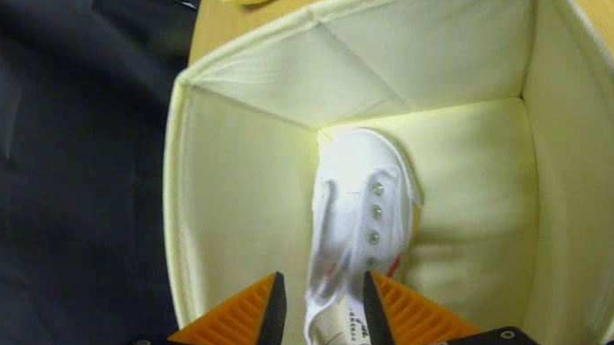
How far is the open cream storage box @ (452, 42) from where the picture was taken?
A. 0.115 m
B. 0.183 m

A.

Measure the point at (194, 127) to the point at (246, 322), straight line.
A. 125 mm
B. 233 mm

A.

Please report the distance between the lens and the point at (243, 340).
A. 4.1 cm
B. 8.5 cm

B.

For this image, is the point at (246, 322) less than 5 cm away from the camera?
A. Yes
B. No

B.

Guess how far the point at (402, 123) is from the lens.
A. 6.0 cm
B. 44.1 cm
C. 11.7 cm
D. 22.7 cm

D.

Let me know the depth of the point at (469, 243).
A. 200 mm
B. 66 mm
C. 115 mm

A.

